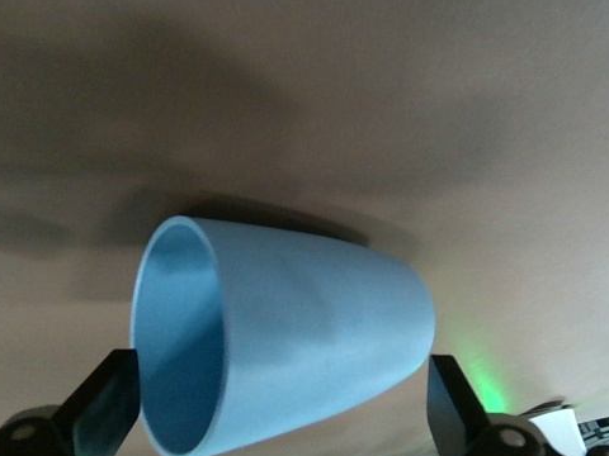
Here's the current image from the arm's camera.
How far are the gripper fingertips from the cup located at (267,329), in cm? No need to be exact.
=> about 3 cm
